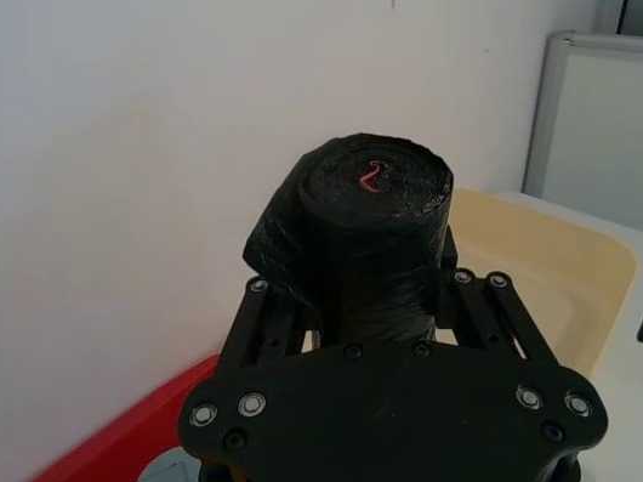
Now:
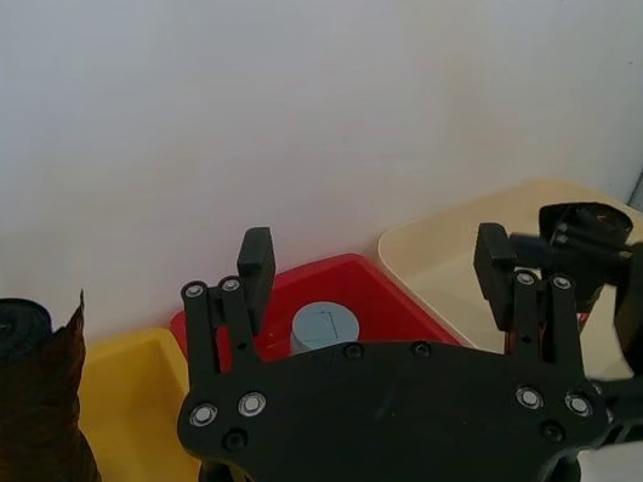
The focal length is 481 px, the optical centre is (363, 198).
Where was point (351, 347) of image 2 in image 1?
on the gripper
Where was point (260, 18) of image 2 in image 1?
out of view
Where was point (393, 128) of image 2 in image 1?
[227, 203]
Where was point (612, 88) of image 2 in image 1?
[475, 81]
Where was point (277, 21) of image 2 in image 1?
[2, 135]
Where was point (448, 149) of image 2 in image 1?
hidden
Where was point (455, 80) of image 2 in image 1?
[290, 129]
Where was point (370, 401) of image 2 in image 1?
on the gripper
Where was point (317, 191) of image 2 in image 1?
[147, 306]
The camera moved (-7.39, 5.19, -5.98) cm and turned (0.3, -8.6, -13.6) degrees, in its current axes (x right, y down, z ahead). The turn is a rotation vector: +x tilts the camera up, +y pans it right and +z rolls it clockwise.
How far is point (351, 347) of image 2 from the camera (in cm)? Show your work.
In image 1: it moves with the camera, so can't triangulate
Depth by eye ~ 11.2 cm
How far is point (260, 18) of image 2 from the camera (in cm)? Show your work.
In image 1: out of view, so can't triangulate
Depth by eye ~ 31.3 cm
